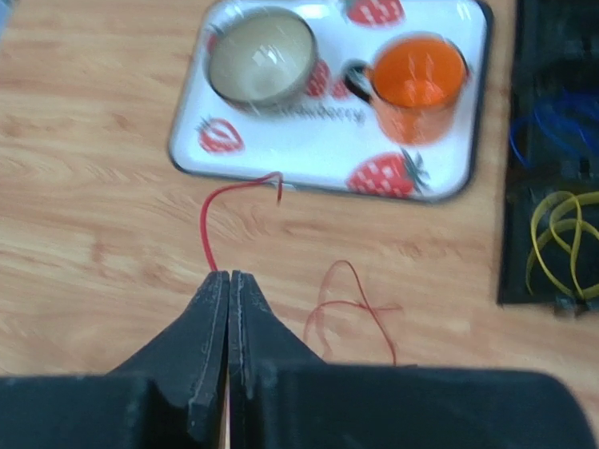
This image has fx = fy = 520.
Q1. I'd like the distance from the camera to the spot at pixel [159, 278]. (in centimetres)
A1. About 59.8 cm.

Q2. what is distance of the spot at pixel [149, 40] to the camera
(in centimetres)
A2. About 71.2 cm.

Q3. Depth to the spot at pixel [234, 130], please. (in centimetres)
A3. About 63.7 cm.

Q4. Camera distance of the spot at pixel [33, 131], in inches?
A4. About 27.6 in.

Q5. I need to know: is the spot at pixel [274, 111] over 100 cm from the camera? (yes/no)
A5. No.

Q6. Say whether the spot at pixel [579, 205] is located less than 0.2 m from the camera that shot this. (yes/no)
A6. No.

